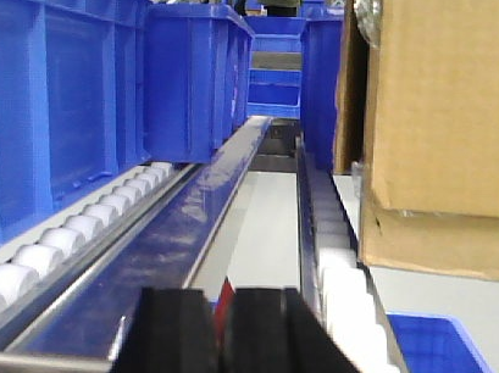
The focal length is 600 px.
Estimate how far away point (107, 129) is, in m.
0.506
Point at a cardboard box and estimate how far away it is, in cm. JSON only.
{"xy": [484, 77], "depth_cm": 29.8}
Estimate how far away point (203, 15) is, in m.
0.617
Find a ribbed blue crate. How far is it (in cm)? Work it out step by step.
Pixel: (198, 44)
Opposite edges: (194, 161), (199, 5)
Apparent span = sqrt((199 - 194)^2 + (161 - 5)^2) = 156 px
True span: about 16.6 cm
Distance = focal length * true span / apparent span = 600 * 16.6 / 156 = 63.8 cm
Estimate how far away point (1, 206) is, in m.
0.322
